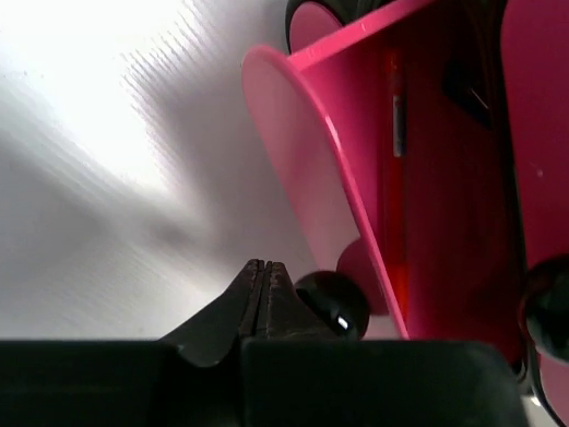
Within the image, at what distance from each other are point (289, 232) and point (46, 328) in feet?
0.438

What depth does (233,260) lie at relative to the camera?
0.237m

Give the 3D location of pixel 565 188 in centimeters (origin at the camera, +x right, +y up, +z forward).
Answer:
(7.7, 0.7, 11.6)

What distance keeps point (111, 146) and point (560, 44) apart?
172 millimetres

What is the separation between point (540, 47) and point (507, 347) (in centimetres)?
12.4

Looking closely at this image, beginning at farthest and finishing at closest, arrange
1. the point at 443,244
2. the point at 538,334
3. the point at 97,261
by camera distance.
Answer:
the point at 97,261 → the point at 443,244 → the point at 538,334

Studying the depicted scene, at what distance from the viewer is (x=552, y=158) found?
4.58 inches

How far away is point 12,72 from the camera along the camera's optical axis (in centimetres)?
17.1

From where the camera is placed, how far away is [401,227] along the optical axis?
174 millimetres

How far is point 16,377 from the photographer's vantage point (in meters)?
0.032

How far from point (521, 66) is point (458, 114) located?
57mm

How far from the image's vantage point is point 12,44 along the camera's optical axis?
0.169 meters

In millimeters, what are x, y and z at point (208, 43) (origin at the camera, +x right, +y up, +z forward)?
(-36, 80, 202)

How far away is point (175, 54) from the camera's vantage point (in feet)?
0.645

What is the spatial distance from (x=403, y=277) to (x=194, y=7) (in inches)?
5.97

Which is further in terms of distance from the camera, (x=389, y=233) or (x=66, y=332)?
(x=66, y=332)

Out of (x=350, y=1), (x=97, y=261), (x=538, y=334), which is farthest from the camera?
(x=97, y=261)

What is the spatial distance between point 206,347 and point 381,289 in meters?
0.076

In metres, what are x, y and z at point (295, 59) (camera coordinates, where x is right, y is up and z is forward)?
(0.003, 0.039, 0.110)

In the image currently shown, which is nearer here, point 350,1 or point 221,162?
point 350,1

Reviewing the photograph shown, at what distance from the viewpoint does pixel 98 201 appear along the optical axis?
198 mm

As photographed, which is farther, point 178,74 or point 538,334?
point 178,74

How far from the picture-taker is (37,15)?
170 millimetres
